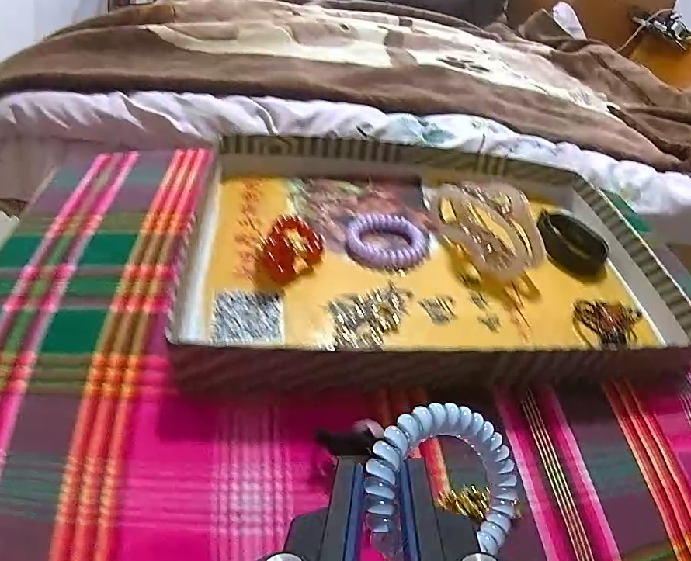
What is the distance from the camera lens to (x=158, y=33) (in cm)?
79.1

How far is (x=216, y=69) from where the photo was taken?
742mm

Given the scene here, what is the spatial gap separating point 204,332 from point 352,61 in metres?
0.82

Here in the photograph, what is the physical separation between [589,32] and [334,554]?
2.39 meters

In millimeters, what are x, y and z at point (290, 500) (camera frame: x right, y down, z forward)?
(-24, 89, 180)

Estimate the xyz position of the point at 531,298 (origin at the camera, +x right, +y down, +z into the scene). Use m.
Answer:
(0.123, 0.010, 0.301)

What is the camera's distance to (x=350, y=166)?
39.7cm

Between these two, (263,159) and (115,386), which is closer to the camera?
(115,386)

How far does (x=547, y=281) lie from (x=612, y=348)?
0.323 feet

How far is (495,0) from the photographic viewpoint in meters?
2.25

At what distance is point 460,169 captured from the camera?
1.343 ft

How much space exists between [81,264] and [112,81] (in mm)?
509

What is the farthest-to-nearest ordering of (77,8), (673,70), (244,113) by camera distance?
(77,8), (673,70), (244,113)

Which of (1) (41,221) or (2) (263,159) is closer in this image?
(1) (41,221)

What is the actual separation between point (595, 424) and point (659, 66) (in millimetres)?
2191

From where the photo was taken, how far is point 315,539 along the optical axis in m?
0.08

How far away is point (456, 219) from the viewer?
34.7 centimetres

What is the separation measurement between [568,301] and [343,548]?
0.914ft

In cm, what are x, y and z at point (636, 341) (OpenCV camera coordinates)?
(20.1, 3.7, 28.5)

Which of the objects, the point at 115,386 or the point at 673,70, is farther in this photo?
the point at 673,70

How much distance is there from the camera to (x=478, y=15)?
2.20 m

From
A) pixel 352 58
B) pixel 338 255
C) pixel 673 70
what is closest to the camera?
pixel 338 255

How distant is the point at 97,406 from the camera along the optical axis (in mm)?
202
